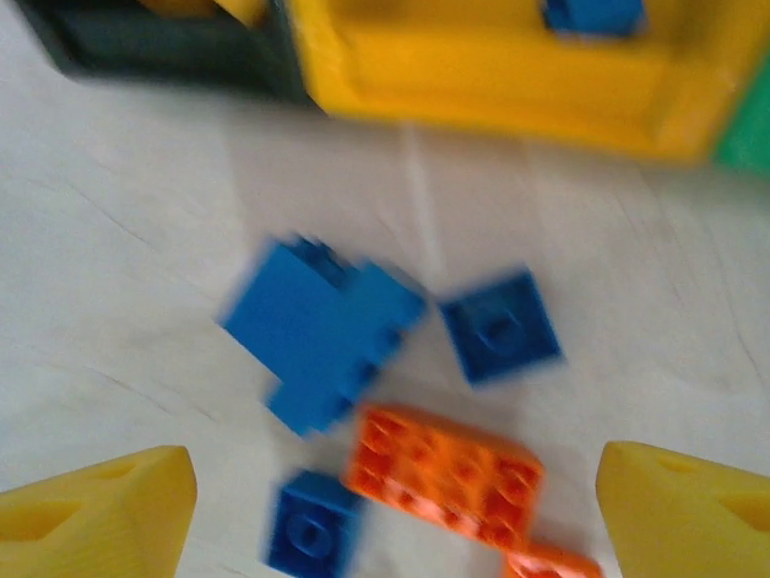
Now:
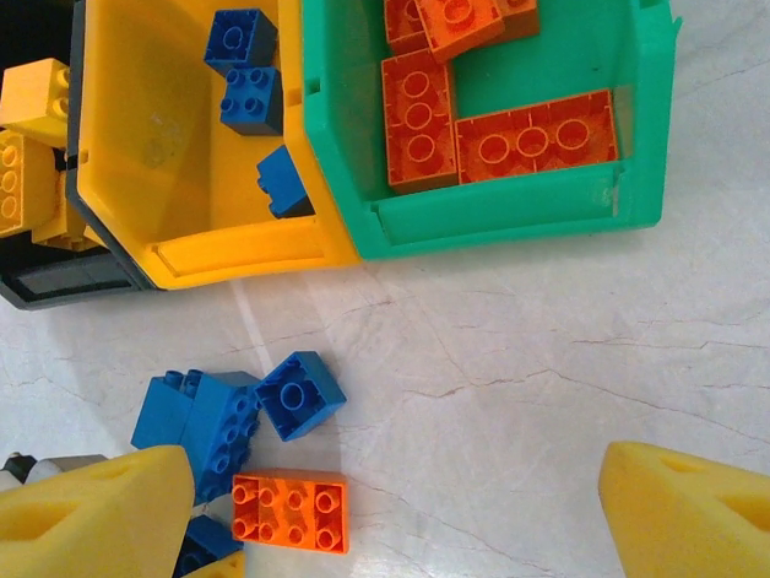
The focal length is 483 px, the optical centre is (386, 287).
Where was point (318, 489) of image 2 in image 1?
[503, 466]
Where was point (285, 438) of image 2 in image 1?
[470, 382]
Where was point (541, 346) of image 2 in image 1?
out of view
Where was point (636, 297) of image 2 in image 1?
out of view
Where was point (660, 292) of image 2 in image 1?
out of view
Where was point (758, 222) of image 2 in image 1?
out of view
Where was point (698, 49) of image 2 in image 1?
out of view
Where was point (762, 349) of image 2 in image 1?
out of view
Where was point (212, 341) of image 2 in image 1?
[352, 207]
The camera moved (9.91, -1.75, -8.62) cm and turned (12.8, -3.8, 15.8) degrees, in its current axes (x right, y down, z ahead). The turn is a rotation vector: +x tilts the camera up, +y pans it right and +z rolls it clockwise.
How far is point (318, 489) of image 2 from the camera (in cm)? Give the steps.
In image 1: (503, 466)
Lens distortion: small
Without the rotation = (503, 466) rotated by (-12.8, 3.8, -15.8) degrees = (619, 556)
Disparity in x = 619 − 318 = 301 px
Pixels from centre = 619 − 386 = 233 px
Depth = (focal length × move right − pixels from centre × move ahead) ÷ disparity = (483 × 9.91 − 233 × (-8.62)) ÷ 301 = (4786.53 − (-2008.46)) ÷ 301 = 6794.99 ÷ 301 = 22.6 cm
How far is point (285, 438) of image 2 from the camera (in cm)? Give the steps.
In image 1: (470, 382)
Lens distortion: small
Without the rotation = (470, 382) rotated by (-12.8, 3.8, -15.8) degrees = (550, 468)
Disparity in x = 550 − 285 = 265 px
Pixels from centre = 550 − 386 = 164 px
Depth = (focal length × move right − pixels from centre × move ahead) ÷ disparity = (483 × 9.91 − 164 × (-8.62)) ÷ 265 = (4786.53 − (-1413.68)) ÷ 265 = 6200.21 ÷ 265 = 23.4 cm
